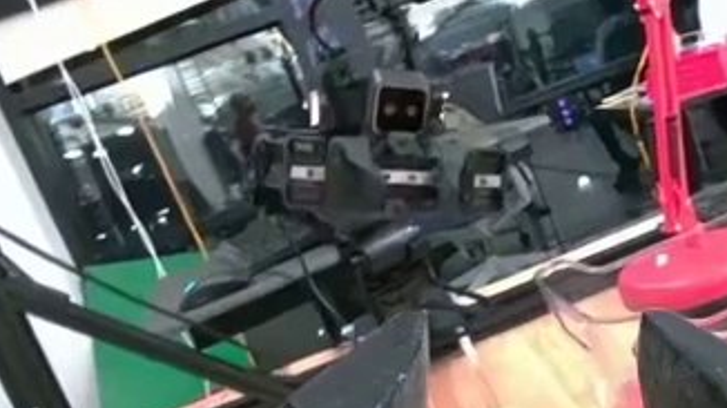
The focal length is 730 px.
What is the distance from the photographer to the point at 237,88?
3618 mm

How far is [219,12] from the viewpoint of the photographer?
354.6 centimetres

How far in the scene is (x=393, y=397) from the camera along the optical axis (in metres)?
0.078

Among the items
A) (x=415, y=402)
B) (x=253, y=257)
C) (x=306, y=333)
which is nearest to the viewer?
(x=415, y=402)

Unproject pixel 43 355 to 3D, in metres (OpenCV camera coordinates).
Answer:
(-0.316, 0.153, 0.775)

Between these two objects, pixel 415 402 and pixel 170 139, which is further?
pixel 170 139

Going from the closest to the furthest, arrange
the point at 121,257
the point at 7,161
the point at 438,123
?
the point at 438,123 < the point at 7,161 < the point at 121,257

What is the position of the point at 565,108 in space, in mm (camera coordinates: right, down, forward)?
(1055, -501, 3654)

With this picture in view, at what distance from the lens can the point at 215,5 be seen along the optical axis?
3.540 m

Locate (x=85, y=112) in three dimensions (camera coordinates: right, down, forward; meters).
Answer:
(-1.266, -0.424, 3.577)

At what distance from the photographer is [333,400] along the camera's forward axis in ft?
0.251

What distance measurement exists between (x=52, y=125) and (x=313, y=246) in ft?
8.332

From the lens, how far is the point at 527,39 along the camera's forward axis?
365.0cm

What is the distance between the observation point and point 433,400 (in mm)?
673

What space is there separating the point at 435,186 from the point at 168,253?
10.738ft

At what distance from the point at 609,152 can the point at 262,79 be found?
179.5 centimetres

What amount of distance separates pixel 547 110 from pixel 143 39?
198.9 cm

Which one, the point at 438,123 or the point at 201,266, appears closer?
the point at 438,123

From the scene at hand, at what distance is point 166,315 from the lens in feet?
4.409

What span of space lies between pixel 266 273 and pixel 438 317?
621mm

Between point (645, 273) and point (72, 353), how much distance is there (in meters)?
2.729

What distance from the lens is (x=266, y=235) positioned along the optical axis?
1.630 m

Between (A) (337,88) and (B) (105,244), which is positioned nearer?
(A) (337,88)
